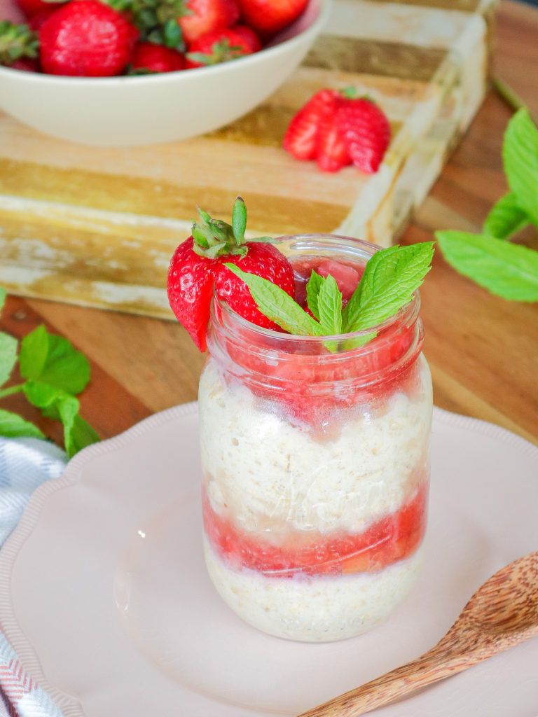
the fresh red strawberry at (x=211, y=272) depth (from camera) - 17.1 inches
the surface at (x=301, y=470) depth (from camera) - 17.2 inches
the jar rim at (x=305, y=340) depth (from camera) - 16.4 inches
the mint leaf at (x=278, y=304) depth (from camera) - 16.3 inches
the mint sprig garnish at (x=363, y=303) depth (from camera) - 16.7 inches
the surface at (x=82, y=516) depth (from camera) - 20.1 inches
